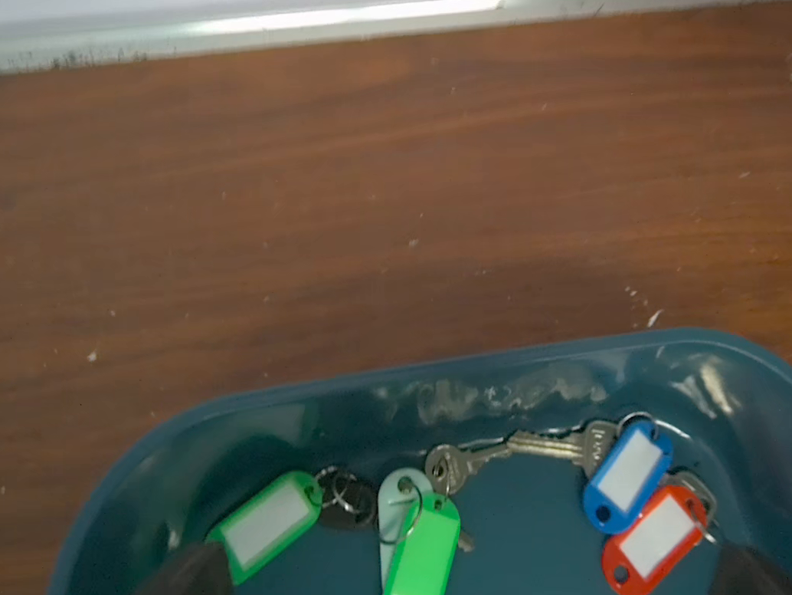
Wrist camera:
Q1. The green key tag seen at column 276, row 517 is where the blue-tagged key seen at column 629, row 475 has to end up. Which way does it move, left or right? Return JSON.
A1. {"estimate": "left"}

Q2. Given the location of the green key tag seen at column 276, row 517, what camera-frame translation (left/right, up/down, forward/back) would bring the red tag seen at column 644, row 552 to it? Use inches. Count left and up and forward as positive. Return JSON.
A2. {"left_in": 5.6, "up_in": 0.6, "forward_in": -0.3}

